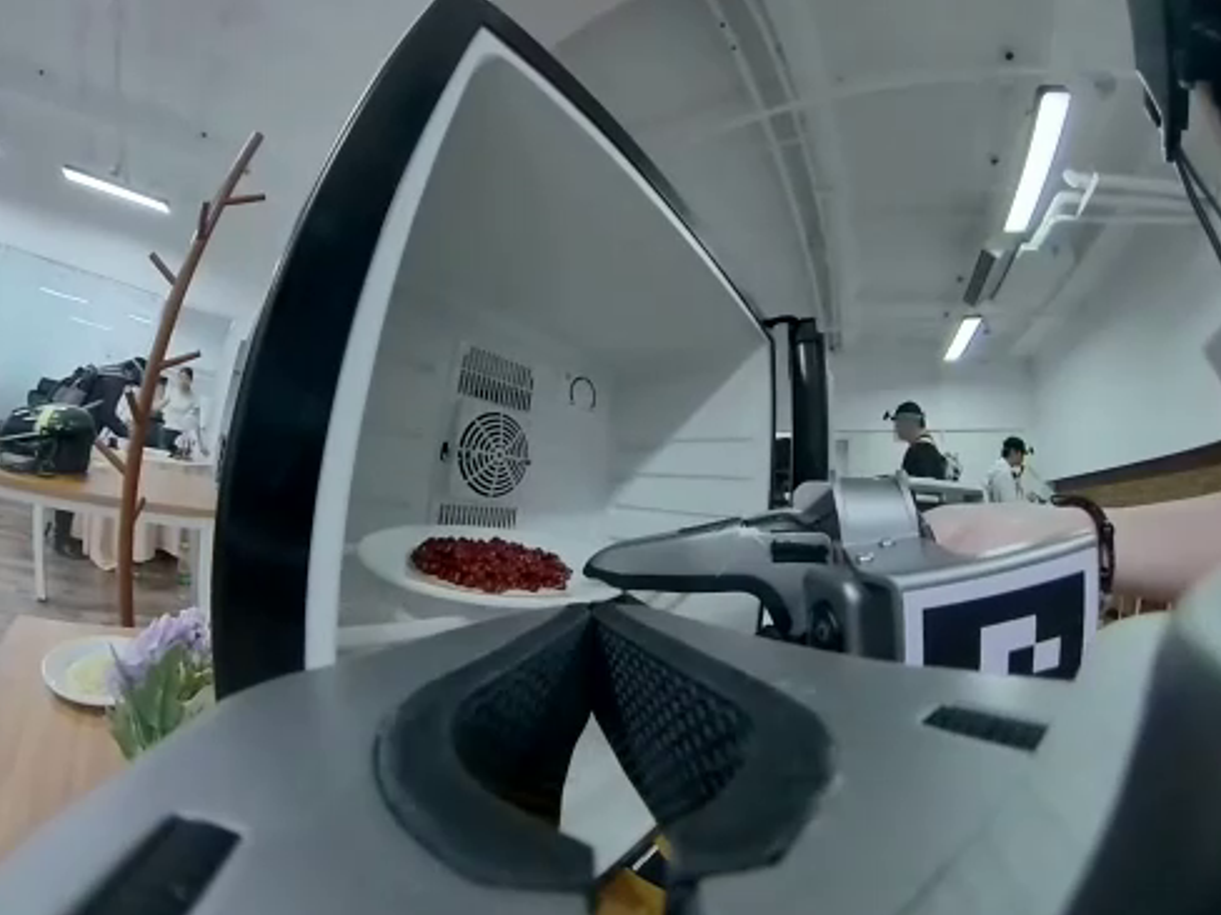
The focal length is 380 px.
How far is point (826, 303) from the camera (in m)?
3.704
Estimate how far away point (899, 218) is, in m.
2.325
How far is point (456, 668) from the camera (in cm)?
7.0
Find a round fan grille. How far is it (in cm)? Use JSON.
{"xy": [494, 453], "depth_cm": 34.9}
